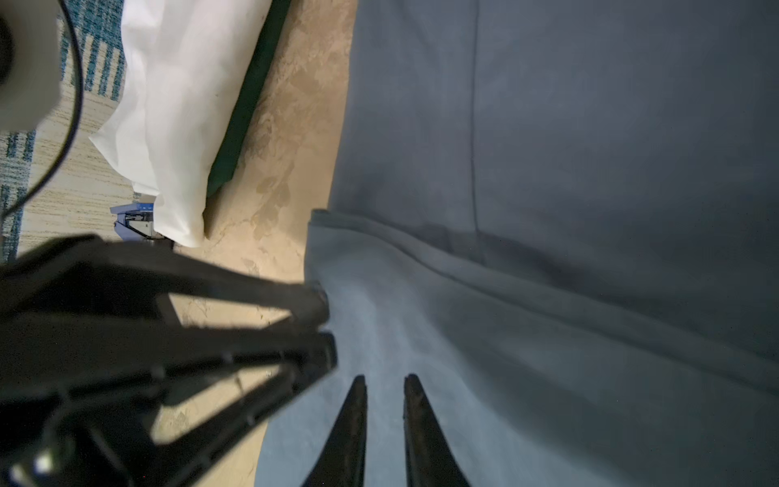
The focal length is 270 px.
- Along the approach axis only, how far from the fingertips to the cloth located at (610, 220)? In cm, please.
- ~3.0 centimetres
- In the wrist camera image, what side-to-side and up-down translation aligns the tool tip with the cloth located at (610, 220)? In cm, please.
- right by 8.3 centimetres; up by 4.9 centimetres
